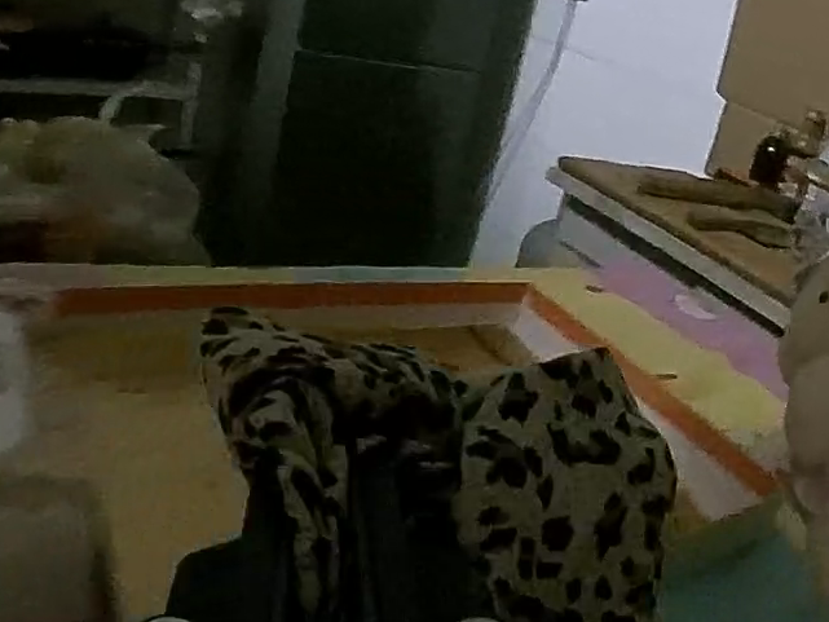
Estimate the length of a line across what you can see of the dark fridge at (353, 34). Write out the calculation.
True size ≈ 81.3 cm
Opposite edges: (247, 5), (517, 79)
Apparent size = sqrt((517 - 247)^2 + (79 - 5)^2) = 280 px
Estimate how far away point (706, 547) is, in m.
0.308
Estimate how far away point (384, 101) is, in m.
2.086
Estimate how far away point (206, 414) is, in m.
0.366
